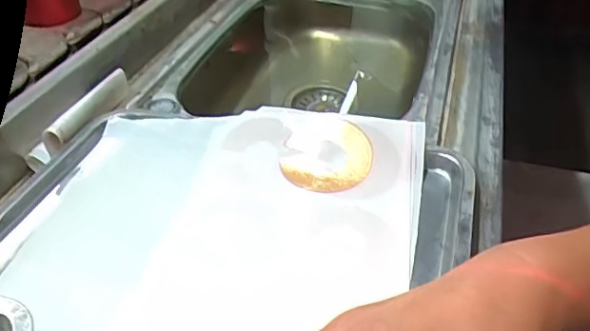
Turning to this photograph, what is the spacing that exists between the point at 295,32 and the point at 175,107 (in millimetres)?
359

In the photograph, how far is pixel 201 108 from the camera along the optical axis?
1.147 meters

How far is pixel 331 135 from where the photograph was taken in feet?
1.666

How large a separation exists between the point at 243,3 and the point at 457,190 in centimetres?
60.5

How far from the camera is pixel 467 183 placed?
0.450 metres

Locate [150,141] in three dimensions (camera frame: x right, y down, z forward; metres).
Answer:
(-0.147, -0.025, 0.546)

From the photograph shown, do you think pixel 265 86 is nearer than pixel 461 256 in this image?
No

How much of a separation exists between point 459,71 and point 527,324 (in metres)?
0.468

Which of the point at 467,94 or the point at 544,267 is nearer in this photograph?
the point at 544,267

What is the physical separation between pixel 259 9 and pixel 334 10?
0.431 ft

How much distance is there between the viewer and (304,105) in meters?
0.753

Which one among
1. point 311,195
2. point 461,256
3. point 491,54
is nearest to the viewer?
point 461,256

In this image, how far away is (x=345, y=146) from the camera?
0.501m

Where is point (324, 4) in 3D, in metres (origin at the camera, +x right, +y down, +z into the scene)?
(0.054, -0.292, 0.974)

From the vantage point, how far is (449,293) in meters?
0.228

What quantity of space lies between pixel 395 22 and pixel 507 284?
71.6 cm

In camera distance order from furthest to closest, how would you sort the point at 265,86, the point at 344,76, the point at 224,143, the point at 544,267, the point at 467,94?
the point at 265,86 → the point at 344,76 → the point at 467,94 → the point at 224,143 → the point at 544,267

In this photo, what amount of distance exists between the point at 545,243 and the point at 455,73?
418 mm

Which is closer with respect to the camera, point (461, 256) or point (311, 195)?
point (461, 256)

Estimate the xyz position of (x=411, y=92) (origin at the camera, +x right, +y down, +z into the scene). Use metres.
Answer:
(0.189, -0.118, 0.871)

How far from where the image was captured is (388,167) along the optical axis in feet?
1.581

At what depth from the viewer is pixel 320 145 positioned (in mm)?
503

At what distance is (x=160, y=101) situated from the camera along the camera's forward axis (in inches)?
24.79
